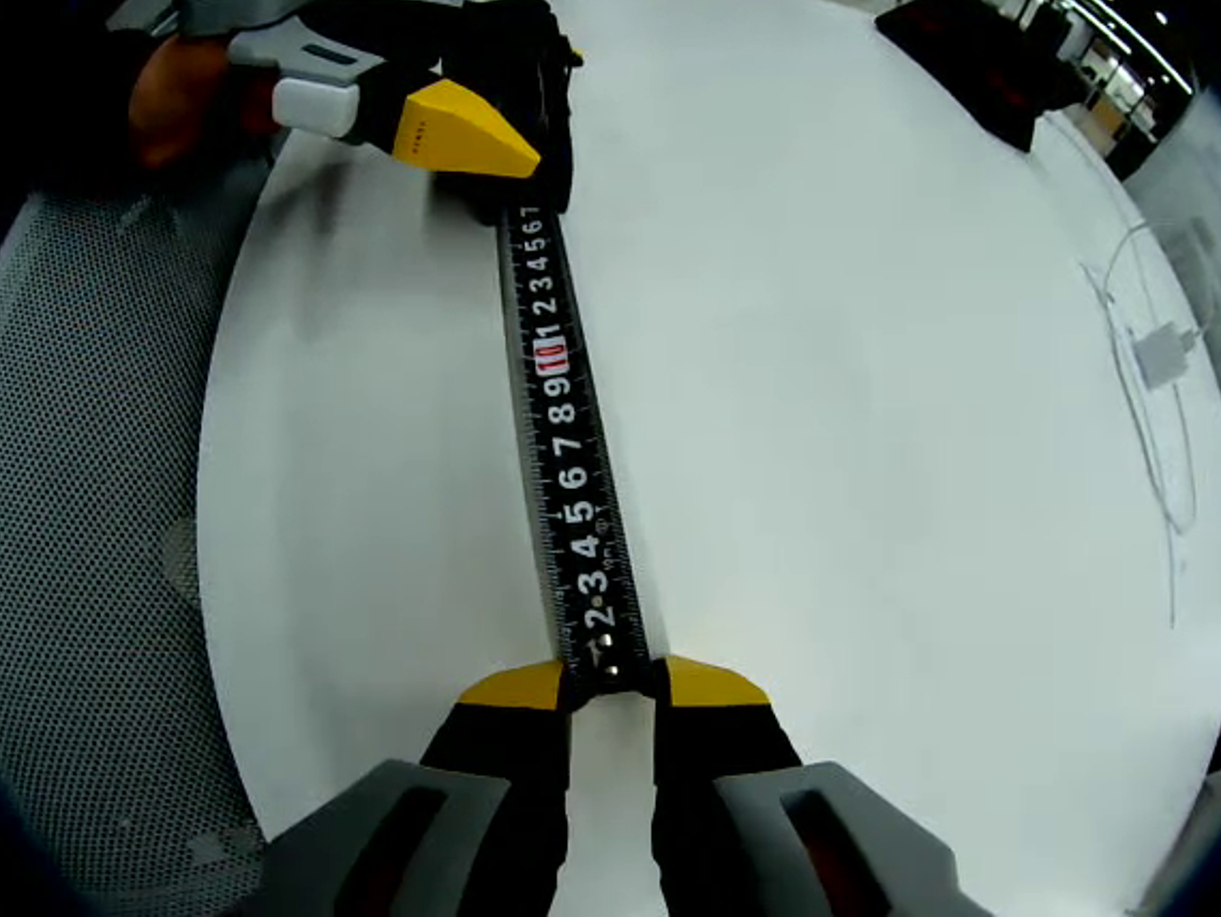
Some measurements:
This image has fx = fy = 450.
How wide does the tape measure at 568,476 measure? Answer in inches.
Approximately 0.9 in
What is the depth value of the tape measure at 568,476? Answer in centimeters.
Approximately 12.1 cm
